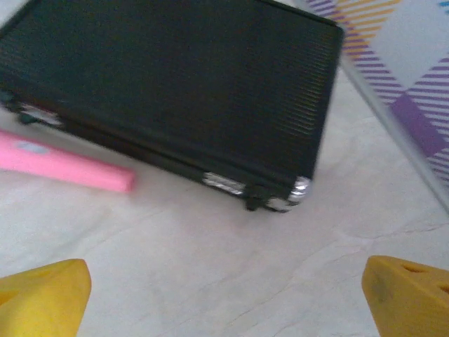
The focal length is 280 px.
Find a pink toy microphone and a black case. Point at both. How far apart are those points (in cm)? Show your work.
Pink toy microphone: pixel (22, 154), depth ≈ 23.0 cm
Black case: pixel (209, 90), depth ≈ 22.6 cm
Difference in the image plane ≈ 16.6 cm
Depth difference = 23.0 - 22.6 = 0.4 cm
Distance = sqrt(difference in the image plane^2 + depth difference^2) = sqrt(16.6^2 + 0.4^2) = 16.6 cm
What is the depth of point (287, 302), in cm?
23.6
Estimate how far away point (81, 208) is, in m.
0.246
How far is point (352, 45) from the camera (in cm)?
42.4
